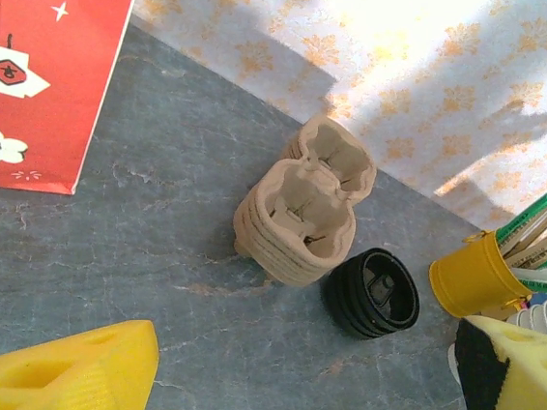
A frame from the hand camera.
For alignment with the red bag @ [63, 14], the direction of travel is left.
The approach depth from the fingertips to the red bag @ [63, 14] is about 6 in.
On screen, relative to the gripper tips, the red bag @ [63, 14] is higher.
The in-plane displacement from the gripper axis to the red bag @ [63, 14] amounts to 5 in left and 3 in up.
